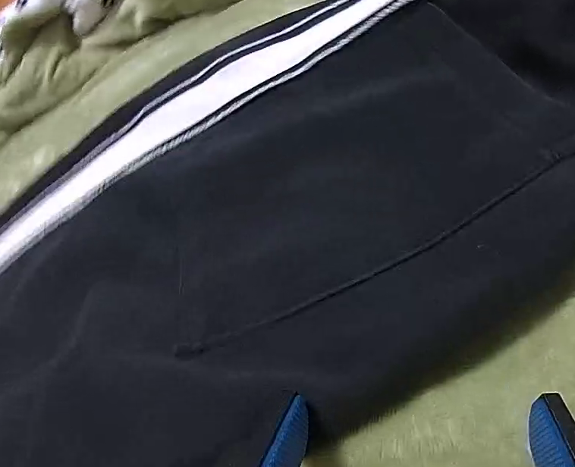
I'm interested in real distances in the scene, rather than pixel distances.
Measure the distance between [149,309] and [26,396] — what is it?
7.7 centimetres

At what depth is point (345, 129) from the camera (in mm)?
176

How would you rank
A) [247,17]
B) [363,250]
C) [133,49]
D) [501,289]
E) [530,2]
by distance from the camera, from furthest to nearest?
[133,49] → [247,17] → [530,2] → [363,250] → [501,289]

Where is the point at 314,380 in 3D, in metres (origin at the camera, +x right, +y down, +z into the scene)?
(0.006, 0.039, 0.121)

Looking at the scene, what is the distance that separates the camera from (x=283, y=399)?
111 millimetres

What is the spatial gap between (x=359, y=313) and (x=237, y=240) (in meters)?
0.057

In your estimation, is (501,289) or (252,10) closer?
(501,289)

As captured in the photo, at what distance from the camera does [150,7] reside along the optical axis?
55.6cm

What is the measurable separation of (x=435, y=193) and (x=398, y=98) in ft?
0.180

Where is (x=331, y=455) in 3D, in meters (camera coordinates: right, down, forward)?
(0.010, 0.062, 0.122)

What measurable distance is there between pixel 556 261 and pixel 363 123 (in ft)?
0.295

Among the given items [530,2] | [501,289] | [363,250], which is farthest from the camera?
[530,2]

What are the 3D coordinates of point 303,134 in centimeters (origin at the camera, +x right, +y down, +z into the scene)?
(0.5, -3.9, 18.3)

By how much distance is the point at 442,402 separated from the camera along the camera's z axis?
117 millimetres

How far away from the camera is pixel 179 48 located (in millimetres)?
486

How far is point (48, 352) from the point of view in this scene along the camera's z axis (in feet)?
0.600

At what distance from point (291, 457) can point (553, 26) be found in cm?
18.1

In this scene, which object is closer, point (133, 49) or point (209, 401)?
point (209, 401)

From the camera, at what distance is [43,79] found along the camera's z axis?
0.615 metres

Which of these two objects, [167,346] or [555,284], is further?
[167,346]

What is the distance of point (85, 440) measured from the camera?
0.145 m

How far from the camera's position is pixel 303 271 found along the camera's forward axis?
144 mm

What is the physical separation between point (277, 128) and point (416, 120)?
58 mm
